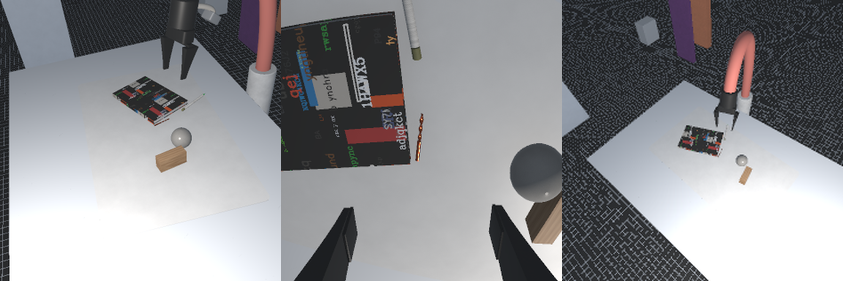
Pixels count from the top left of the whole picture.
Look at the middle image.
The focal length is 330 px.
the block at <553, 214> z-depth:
32.1 cm
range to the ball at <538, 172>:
27.3 cm
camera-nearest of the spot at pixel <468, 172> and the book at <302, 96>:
the book at <302, 96>
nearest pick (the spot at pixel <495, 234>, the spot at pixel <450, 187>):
the spot at pixel <495, 234>
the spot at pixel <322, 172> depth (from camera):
33.5 cm
